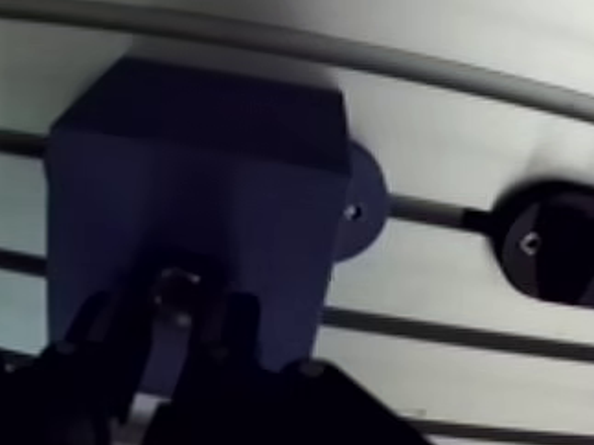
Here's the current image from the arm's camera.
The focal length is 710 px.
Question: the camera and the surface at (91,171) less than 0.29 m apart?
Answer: yes

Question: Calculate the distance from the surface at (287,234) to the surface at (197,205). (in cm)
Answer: 2.4 cm

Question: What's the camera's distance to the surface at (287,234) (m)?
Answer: 0.176 m

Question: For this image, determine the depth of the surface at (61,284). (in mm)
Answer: 187 mm

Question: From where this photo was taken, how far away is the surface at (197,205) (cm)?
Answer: 17.5 cm

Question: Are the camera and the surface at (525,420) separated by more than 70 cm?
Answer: no

